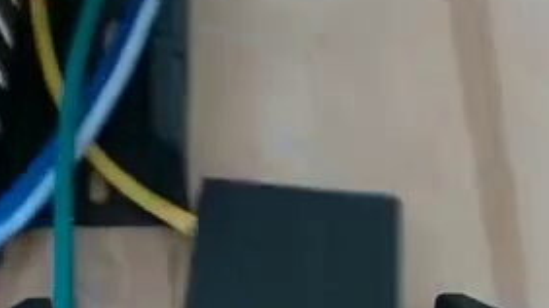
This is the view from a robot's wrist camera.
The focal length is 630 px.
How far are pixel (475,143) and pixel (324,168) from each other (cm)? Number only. 4.4
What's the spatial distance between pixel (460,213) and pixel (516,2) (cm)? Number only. 8.0
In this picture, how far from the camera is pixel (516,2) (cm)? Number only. 21.6
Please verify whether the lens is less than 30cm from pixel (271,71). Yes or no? yes
